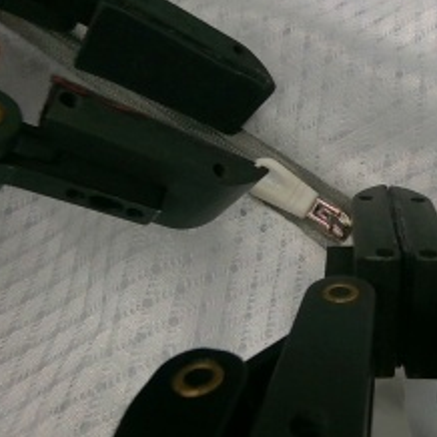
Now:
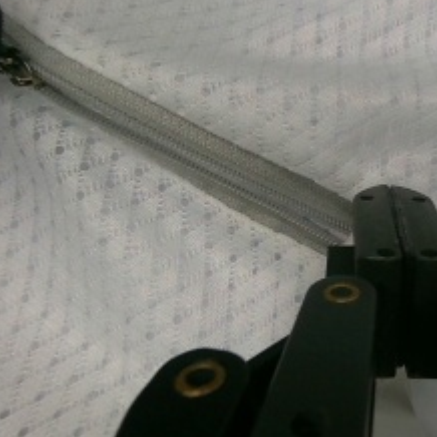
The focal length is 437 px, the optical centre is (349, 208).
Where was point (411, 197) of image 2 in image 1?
on the gripper
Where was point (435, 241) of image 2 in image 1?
on the gripper
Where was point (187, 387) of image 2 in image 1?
on the gripper
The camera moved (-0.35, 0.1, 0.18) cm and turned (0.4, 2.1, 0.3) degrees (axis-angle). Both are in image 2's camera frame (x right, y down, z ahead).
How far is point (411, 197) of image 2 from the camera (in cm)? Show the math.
In image 1: it moves with the camera, so can't triangulate
Depth ≈ 9.0 cm
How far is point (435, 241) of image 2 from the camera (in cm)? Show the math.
In image 1: it moves with the camera, so can't triangulate
Depth ≈ 7.5 cm
